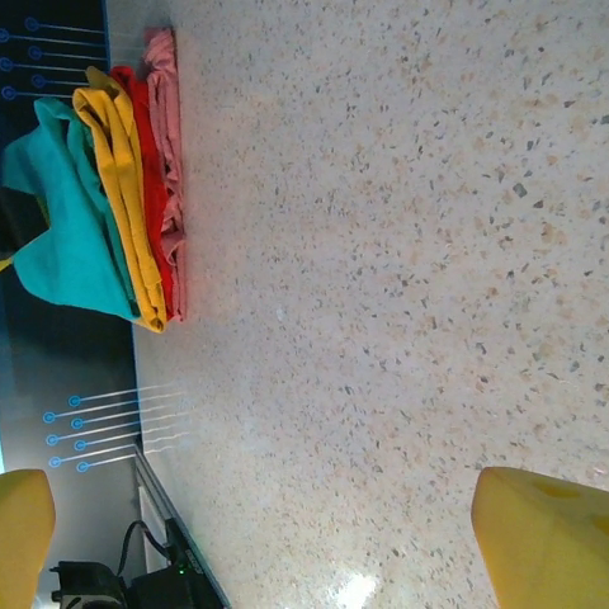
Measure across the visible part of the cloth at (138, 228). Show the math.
Real size ≈ 19.5 cm
Endpoints: (98, 91), (166, 320)
Apparent size = √((166 - 98)² + (320 - 91)²) = 239 px
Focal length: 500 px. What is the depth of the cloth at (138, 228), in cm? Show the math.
Depth = focal length · real size / apparent size = 500 · 19.5 / 239 = 40.8 cm
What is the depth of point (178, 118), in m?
0.42
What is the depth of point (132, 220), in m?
0.41
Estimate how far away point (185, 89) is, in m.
0.40
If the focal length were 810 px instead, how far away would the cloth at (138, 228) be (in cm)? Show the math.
Depth = focal length · real size / apparent size = 810 · 19.5 / 239 = 66.1 cm
